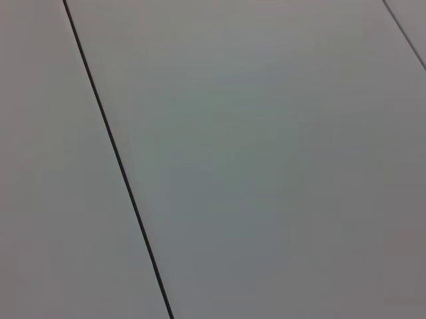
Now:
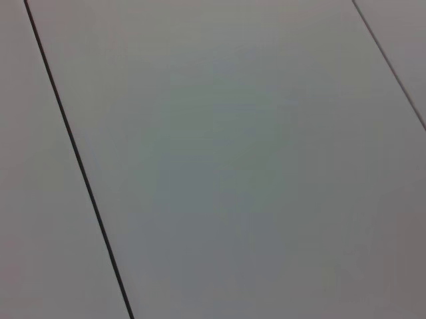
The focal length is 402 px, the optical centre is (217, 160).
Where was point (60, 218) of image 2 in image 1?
[107, 230]
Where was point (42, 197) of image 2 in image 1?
[90, 209]
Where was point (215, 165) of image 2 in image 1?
[256, 178]
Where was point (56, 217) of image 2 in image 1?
[103, 229]
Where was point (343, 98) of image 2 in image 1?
[384, 109]
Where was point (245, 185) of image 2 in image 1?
[286, 197]
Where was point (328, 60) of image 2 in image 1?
[368, 71]
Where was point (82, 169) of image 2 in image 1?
[127, 182]
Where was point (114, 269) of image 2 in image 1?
[159, 281]
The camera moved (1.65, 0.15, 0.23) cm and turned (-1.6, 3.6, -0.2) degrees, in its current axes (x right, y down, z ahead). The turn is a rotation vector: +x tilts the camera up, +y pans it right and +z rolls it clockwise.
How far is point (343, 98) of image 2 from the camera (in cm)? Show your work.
Match in image 1: (384, 109)
Lens distortion: small
With the camera's turn undone = (384, 109) rotated by (1.6, -3.6, 0.2) degrees = (356, 99)
Disparity in x = 356 - 343 = 13 px
Pixels from centre = 356 - 217 = 139 px
Depth = (focal length * move right - pixels from centre * move ahead) / disparity = (402 * 1.65 - 139 * 0.23) / 13 = (663.3 - 31.97) / 13 = 631.33 / 13 = 48.6 cm
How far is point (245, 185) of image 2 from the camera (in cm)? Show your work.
Match in image 1: (286, 197)
Lens distortion: small
With the camera's turn undone = (286, 197) rotated by (1.6, -3.6, 0.2) degrees = (260, 186)
Disparity in x = 260 - 245 = 15 px
Pixels from centre = 260 - 217 = 43 px
Depth = (focal length * move right - pixels from centre * move ahead) / disparity = (402 * 1.65 - 43 * 0.23) / 15 = (663.3 - 9.89) / 15 = 653.41 / 15 = 43.6 cm
